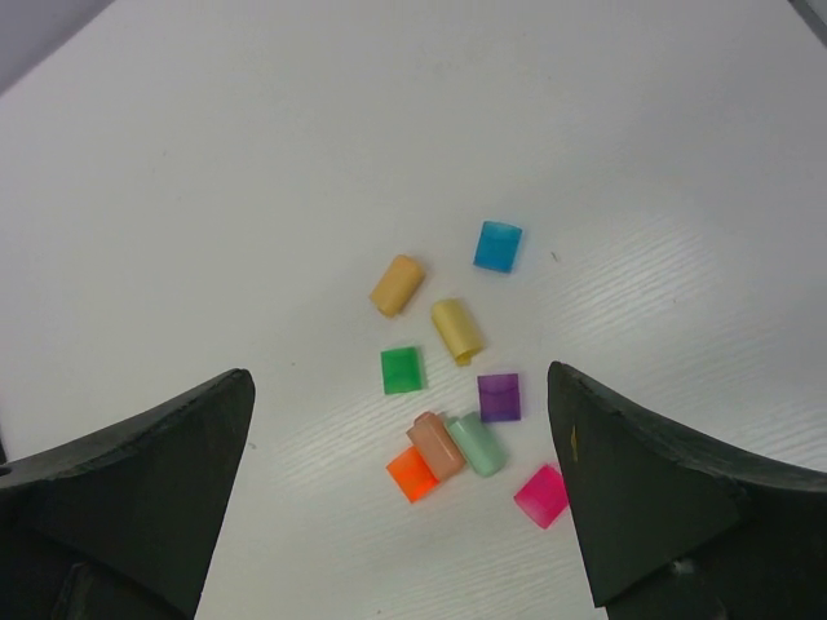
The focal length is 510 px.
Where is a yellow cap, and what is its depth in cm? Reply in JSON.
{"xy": [458, 330], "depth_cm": 33.6}
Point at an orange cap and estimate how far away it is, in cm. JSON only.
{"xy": [408, 470], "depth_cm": 34.2}
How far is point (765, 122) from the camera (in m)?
0.307
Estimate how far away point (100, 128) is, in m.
0.498
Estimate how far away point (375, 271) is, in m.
0.380
